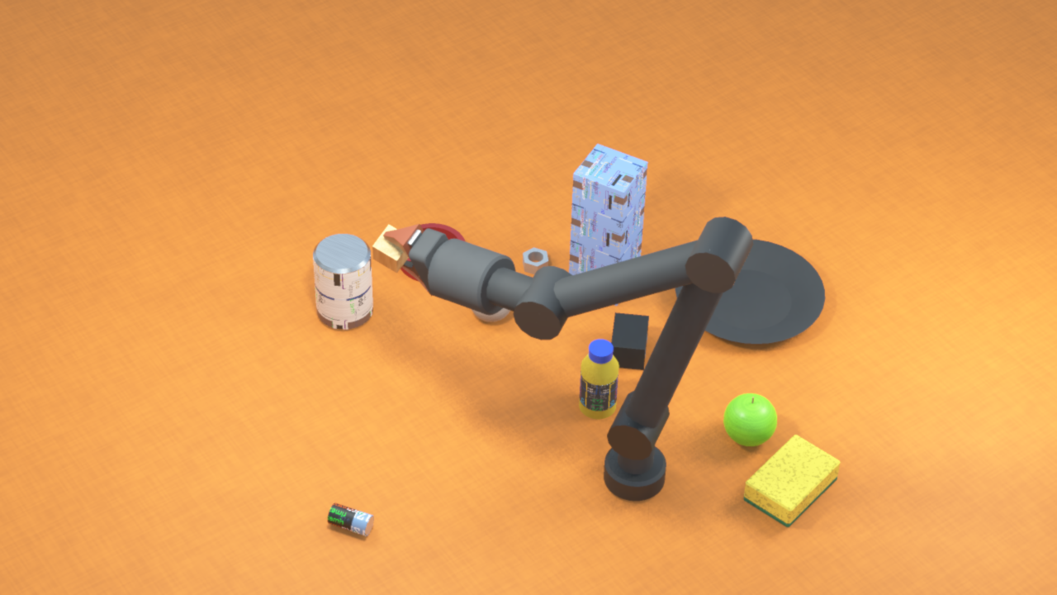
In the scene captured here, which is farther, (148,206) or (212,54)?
(212,54)

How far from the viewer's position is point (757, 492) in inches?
107.90

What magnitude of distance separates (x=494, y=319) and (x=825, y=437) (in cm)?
45.4

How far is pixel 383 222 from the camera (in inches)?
122.51

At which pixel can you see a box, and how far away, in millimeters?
(630,340), 2906 millimeters

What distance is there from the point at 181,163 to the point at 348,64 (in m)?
0.317

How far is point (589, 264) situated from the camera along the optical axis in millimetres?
2980

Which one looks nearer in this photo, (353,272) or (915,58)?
(353,272)

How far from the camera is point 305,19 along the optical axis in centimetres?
342.9

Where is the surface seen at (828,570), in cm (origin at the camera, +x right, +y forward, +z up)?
(35.6, 269.6, -32.4)

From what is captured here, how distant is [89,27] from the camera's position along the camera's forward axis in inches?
134.04

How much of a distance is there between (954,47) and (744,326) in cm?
69.6

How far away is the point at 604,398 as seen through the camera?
2.836 meters

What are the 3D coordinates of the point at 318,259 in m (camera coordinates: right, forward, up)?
(-0.268, 2.899, 0.049)

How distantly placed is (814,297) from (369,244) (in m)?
0.603

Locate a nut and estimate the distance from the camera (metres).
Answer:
[533,257], 3.059 metres

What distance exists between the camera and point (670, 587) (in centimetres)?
267.3

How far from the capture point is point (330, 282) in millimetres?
2901

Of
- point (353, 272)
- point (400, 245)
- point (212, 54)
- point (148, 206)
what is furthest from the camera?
point (212, 54)
